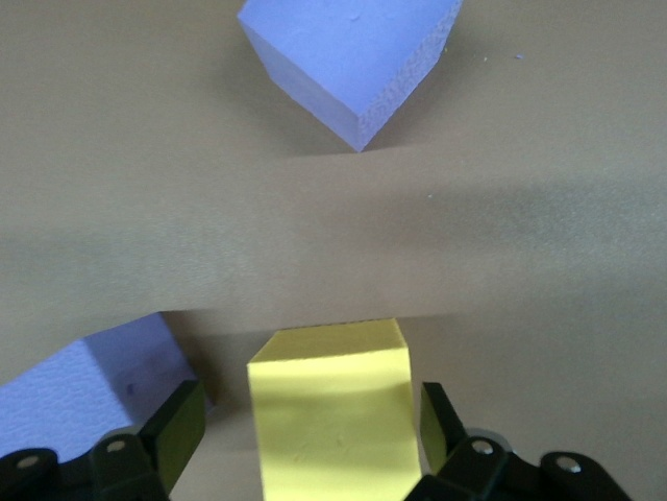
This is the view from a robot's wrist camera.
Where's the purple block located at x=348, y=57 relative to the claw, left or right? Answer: right
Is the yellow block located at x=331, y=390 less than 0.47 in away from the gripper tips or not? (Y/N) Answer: N.
